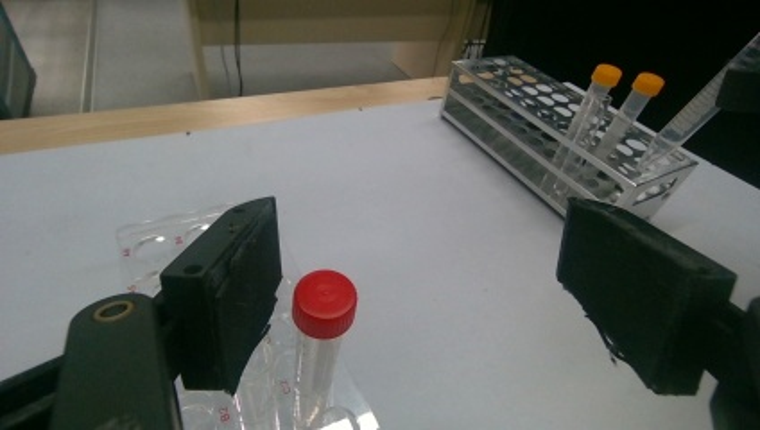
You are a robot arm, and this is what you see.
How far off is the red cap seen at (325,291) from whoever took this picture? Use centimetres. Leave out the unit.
12.7
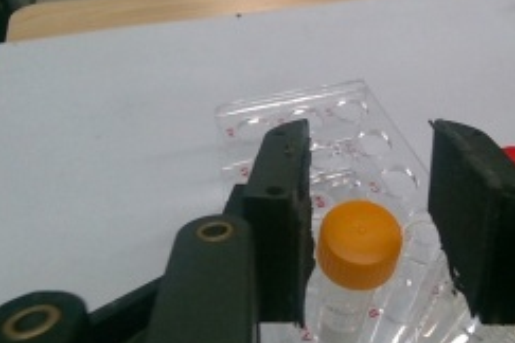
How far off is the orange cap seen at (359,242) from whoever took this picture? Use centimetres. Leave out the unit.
9.7
